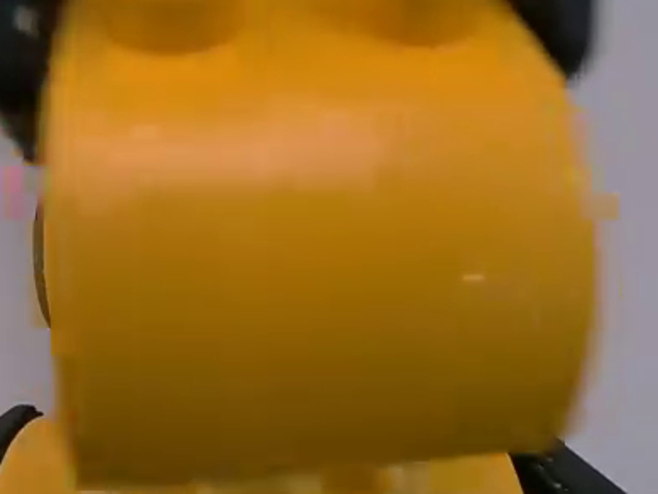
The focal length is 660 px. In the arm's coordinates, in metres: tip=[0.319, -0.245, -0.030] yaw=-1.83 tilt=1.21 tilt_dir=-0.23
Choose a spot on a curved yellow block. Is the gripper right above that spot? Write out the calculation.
Curved yellow block: pixel (325, 278)
Where the gripper would land: (258, 438)
Gap right in the picture: about 0.008 m
Gap up in the picture: about -0.016 m, after correcting for the viewing angle (in raw pixels, the point is above the landing spot)
Picture right, in the arm's axes = (cos(yaw), sin(yaw)) = (cos(-1.83), sin(-1.83)) = (-0.256, -0.967)
Picture up, in the arm's axes = (-sin(yaw), cos(yaw)) = (0.967, -0.256)
Move = gap right * picture right + gap up * picture up = 0.008 * (-0.256, -0.967) + (-0.016) * (0.967, -0.256) = (-0.018, -0.004) m
New position = tip + move = (0.319, -0.245) + (-0.018, -0.004) = (0.301, -0.249) m
Distance to move = sqrt((-0.018)^2 + (-0.004)^2) = 0.018 m
Lined up (within 0.02 m)? 0.018 < 0.02, so yes
